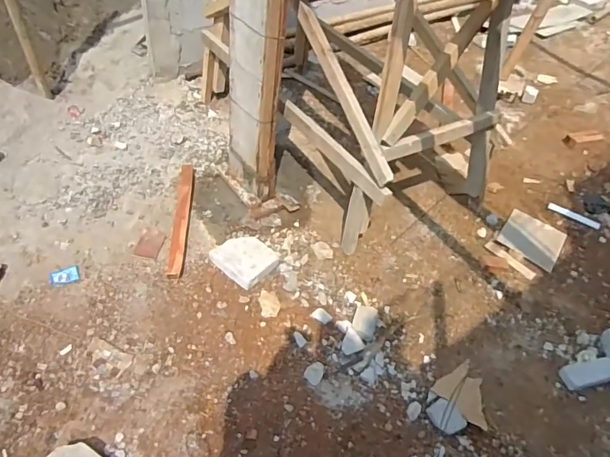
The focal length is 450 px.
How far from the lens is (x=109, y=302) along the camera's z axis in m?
1.762

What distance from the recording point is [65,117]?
2526mm

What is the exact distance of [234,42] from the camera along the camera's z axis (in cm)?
178.1

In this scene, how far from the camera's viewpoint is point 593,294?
6.696 feet

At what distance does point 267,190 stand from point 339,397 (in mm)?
1008

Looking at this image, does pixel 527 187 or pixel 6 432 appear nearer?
pixel 6 432

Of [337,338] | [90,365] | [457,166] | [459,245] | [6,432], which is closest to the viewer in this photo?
[6,432]

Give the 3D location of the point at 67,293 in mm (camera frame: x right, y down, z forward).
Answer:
(-970, 266, 1793)

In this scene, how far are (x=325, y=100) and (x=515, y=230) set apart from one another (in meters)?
1.278

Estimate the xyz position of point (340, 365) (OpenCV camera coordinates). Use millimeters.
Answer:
(128, 513, 1700)

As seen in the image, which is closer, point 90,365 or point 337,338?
point 90,365

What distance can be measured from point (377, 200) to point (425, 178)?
787mm

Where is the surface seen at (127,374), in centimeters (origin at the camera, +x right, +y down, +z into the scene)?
(-63.0, 51.9, 156.8)

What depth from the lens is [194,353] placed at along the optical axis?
5.461ft

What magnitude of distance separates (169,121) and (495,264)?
1.916m

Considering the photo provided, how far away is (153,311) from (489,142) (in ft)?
5.164

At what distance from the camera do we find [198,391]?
155.7 centimetres

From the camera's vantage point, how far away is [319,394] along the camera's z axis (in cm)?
160.2

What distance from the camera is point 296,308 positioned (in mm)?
1847

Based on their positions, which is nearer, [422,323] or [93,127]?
[422,323]

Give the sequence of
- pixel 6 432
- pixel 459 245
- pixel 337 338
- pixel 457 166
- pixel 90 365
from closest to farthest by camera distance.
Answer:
pixel 6 432, pixel 90 365, pixel 337 338, pixel 459 245, pixel 457 166

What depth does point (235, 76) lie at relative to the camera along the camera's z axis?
190.4cm

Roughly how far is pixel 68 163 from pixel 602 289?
2638 mm
